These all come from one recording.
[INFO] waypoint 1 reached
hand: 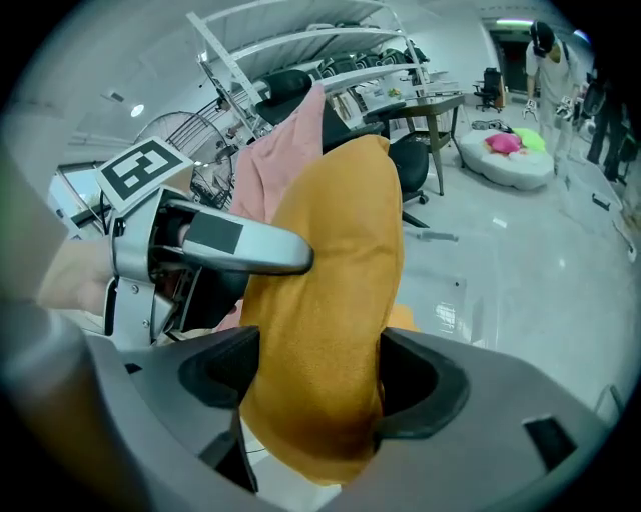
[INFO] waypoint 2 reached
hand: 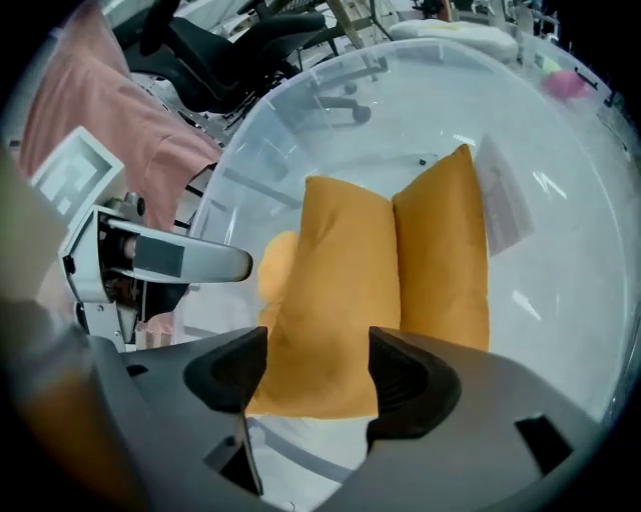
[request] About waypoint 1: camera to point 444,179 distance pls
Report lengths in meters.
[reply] Around 0.996 m.
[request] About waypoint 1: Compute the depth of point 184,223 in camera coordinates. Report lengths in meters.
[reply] Around 0.075 m.
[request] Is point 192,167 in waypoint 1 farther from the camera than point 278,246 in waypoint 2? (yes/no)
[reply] No.
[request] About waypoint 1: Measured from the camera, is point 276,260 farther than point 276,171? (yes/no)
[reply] No.
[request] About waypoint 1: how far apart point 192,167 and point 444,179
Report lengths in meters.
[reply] Around 1.604 m.
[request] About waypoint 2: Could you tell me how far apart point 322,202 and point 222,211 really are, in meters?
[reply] Around 0.164 m.
